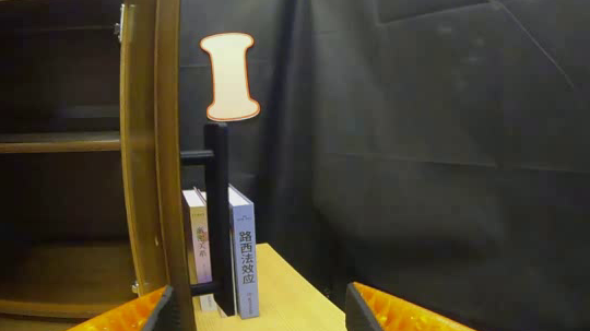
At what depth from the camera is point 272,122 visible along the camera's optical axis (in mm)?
1203

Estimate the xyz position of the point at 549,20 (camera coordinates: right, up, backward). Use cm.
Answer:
(49.1, 28.9, -48.0)

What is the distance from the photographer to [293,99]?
1.168 metres

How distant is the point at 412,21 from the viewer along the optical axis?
74.9 centimetres

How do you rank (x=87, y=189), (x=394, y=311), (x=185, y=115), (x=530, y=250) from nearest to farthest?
(x=394, y=311), (x=530, y=250), (x=87, y=189), (x=185, y=115)

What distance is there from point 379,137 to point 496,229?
0.380m

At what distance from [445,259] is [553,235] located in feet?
0.811

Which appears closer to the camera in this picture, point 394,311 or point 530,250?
point 394,311

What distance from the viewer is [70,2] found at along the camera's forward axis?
0.345 meters

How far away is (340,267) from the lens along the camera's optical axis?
94.1 centimetres

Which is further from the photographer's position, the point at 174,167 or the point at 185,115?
the point at 185,115

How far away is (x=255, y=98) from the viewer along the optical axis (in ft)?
3.847

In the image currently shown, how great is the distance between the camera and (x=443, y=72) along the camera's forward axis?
2.279ft

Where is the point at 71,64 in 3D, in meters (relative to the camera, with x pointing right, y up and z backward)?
(-0.435, 0.216, -0.558)

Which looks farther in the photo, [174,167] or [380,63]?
[380,63]

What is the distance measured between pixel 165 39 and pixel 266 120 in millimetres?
1064

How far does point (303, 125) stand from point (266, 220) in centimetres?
41.0

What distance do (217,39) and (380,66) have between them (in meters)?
0.583

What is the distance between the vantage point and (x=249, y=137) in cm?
118.9

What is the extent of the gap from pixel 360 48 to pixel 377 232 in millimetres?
547

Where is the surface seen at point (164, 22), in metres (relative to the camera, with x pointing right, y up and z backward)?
(-0.058, 0.072, -0.137)

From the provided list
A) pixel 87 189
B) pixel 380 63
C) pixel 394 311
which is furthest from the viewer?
pixel 380 63

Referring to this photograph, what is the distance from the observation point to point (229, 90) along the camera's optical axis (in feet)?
3.748
